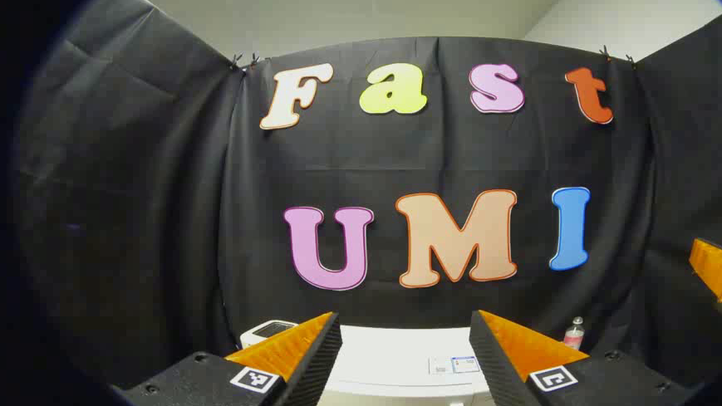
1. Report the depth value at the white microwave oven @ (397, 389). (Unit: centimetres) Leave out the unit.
30.8
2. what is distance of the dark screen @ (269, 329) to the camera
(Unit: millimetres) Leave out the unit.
677
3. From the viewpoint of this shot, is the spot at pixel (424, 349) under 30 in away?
Yes.
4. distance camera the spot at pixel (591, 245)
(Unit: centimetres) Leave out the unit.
58.9
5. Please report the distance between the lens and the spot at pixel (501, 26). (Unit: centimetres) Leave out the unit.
153.8
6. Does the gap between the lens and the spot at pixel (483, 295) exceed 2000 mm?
No.
